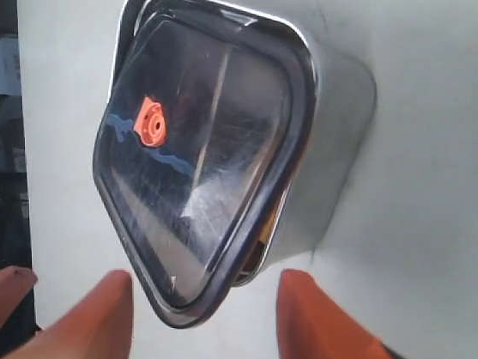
(1) Straight-line distance, gripper fingertips to the lid near 203,164 in cm? Just the number.
Solution: 11.8
